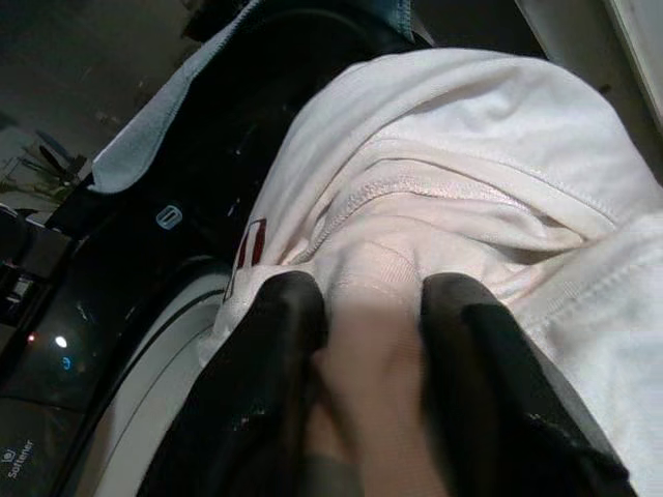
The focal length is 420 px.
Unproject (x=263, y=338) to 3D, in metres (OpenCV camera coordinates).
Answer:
(-0.012, 0.015, 0.070)

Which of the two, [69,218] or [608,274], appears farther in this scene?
[69,218]

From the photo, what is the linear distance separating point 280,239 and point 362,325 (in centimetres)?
7.5

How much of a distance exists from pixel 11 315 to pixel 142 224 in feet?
0.43

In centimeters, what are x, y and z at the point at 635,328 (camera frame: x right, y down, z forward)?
(6.4, 1.7, 8.8)

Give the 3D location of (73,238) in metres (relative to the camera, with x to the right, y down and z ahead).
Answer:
(-0.223, -0.008, 0.356)

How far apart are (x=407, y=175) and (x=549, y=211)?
0.142 feet

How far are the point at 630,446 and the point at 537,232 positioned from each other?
0.06m

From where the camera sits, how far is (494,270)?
11.3 cm

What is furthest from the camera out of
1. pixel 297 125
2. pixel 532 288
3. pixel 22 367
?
pixel 22 367

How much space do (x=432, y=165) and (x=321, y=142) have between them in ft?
0.15

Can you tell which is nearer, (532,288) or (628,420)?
(628,420)

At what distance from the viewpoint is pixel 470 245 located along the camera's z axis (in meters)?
0.11

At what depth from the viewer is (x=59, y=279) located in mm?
357

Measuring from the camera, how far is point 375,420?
0.07 metres

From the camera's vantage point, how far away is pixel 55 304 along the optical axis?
35.7 centimetres

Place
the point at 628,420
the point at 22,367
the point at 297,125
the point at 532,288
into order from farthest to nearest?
the point at 22,367, the point at 297,125, the point at 532,288, the point at 628,420

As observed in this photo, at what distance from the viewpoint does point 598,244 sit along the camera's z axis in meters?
0.11

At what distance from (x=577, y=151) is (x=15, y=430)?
1.417 ft

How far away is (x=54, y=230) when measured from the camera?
35.8cm

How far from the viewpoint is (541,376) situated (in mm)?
63

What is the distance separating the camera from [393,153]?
13.3cm

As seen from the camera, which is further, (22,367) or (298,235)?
(22,367)
